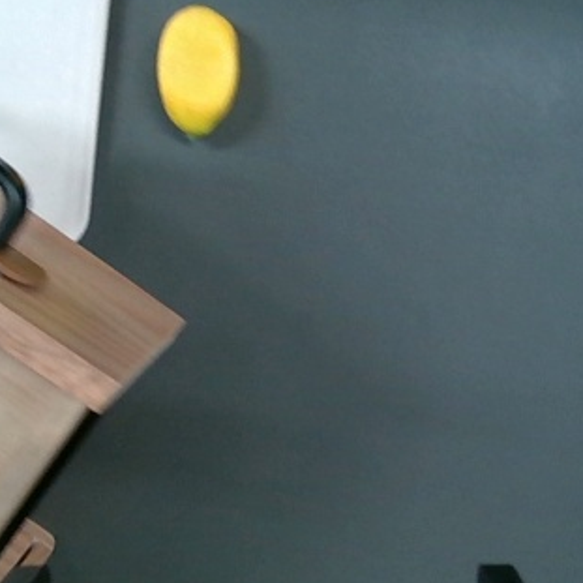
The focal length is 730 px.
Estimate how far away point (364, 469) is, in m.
0.594
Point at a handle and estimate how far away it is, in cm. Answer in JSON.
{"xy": [8, 225], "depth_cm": 28.7}
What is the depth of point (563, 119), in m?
0.528
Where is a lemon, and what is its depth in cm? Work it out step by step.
Location: (201, 44)
Opposite edges: (198, 6), (198, 135)
Size in the image = 135 - 6 = 129 px
True size ≈ 8.4 cm
Depth = focal length * true size / size in the image = 730 * 8.4 / 129 = 47.5 cm
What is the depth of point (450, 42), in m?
0.516
